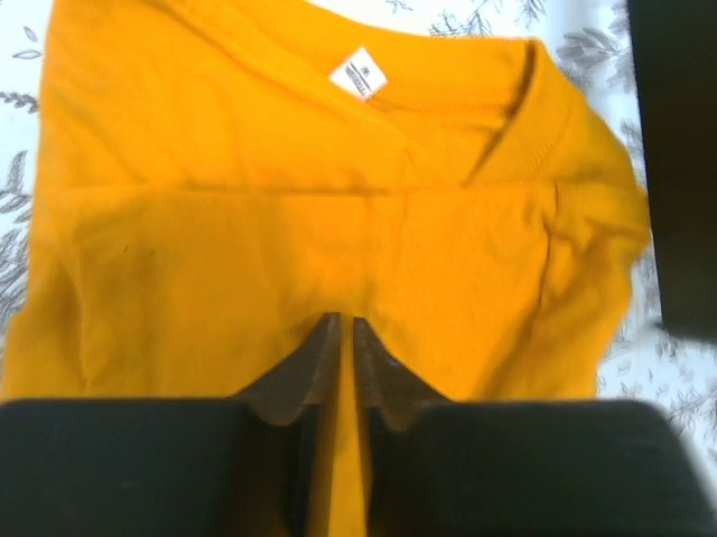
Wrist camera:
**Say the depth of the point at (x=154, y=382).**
About 14.4 cm

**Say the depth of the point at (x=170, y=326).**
About 14.4 cm

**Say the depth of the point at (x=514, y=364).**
About 16.5 cm

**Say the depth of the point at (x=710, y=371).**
About 19.6 cm

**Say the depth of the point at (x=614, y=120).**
About 18.0 cm

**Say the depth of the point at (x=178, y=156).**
About 14.1 cm

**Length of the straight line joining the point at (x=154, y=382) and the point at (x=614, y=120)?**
About 20.3 cm

